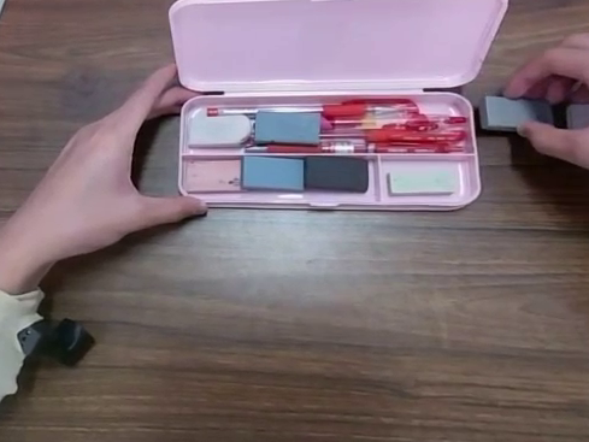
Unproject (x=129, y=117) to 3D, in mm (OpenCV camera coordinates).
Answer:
(-104, -73, 370)

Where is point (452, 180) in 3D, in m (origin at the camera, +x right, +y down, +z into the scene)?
(0.104, -0.032, 0.447)

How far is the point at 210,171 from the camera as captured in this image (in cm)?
43.5

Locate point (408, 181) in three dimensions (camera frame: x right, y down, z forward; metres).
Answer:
(0.076, -0.032, 0.448)

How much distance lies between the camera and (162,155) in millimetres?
440

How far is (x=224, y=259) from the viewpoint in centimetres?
43.5

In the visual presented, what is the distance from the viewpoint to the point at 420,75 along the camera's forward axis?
437mm

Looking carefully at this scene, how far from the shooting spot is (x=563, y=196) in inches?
18.41

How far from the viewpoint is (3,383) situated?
353mm

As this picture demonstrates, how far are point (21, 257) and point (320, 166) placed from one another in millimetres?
215

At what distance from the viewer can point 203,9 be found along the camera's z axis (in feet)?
1.20

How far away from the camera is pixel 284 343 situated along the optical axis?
0.44m

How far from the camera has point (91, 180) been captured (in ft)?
1.14
